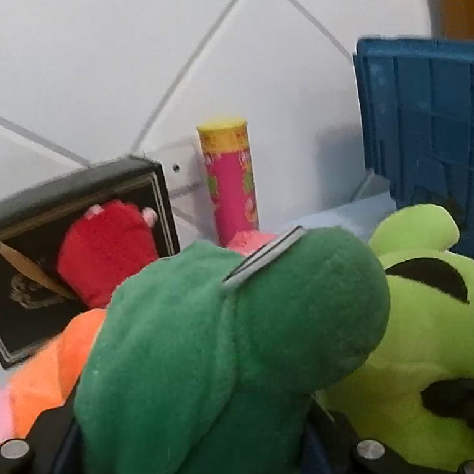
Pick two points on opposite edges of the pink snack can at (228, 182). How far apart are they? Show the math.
Physical size ≈ 6.3 cm
Opposite edges: (207, 186), (253, 178)
Size in pixels = sqrt((253 - 207)^2 + (186 - 178)^2) = 47 px
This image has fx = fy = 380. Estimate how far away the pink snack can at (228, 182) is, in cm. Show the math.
Depth = focal length * physical size / size in pixels = 380 * 6.3 / 47 = 50.9 cm
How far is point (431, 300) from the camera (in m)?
0.120
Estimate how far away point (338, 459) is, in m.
0.077
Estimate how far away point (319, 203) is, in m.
0.689
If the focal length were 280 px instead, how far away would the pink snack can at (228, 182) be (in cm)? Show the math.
Depth = focal length * physical size / size in pixels = 280 * 6.3 / 47 = 37.5 cm
